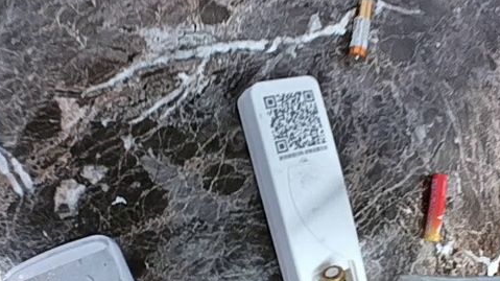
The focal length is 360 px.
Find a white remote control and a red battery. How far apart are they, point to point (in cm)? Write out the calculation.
White remote control: at (282, 112), depth ≈ 15.3 cm
Red battery: at (439, 180), depth ≈ 20.8 cm
Gap in the image plane ≈ 10.6 cm
Depth gap = 20.8 - 15.3 = 5.5 cm
Straight-line distance = √(gap in the image plane² + depth gap²) = √(10.6² + 5.5²) = 11.9 cm
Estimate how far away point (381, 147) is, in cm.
20.1
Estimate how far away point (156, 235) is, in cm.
14.8
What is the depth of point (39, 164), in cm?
13.0
